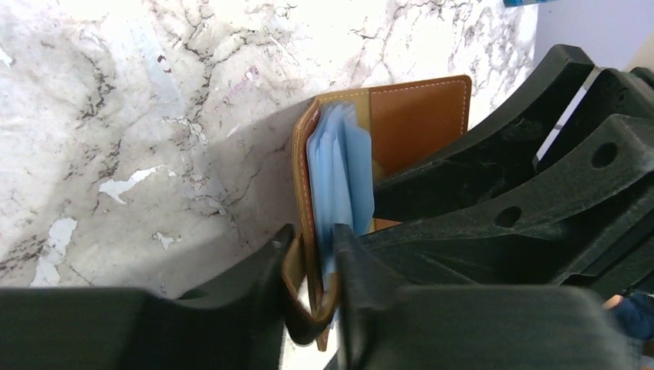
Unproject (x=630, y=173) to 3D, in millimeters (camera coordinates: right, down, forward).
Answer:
(78, -4, 86)

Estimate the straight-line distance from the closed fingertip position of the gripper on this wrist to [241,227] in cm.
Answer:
3.3

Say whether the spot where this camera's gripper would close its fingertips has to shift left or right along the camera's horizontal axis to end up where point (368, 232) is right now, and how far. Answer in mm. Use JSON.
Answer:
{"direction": "right", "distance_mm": 25}

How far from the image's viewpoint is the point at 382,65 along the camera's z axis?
21.4 cm

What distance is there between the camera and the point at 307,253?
13.4 centimetres

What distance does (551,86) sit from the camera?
0.13 m

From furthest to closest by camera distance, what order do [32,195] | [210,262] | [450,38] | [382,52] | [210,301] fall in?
[450,38] → [382,52] → [210,262] → [32,195] → [210,301]

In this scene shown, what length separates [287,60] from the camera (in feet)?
0.51

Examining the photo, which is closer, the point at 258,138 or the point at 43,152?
the point at 43,152

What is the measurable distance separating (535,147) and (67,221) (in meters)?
0.18

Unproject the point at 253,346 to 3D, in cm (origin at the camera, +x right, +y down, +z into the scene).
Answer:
(-1.7, 3.4, 7.2)

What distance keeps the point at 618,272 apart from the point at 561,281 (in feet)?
0.06

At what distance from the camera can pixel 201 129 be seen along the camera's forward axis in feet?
0.42

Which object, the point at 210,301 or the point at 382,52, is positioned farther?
the point at 382,52

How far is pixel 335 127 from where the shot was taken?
0.14m

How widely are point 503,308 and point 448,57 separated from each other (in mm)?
298

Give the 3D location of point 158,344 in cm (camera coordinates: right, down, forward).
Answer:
(-2.0, 1.8, 3.9)

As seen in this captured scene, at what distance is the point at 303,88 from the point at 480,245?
0.11 metres

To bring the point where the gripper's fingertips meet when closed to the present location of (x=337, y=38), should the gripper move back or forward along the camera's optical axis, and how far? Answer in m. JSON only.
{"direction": "forward", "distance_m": 0.029}

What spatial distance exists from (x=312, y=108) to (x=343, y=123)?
16 mm

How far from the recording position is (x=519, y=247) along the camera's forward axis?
0.13 m

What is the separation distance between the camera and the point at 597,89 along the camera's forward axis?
125mm

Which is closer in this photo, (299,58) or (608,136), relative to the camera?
(608,136)

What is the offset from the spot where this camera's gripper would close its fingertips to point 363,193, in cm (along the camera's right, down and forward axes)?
(2.2, -1.6, 0.2)

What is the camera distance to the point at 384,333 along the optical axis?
0.05 meters

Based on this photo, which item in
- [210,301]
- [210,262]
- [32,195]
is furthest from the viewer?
[210,262]

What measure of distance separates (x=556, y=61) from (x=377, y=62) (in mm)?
102
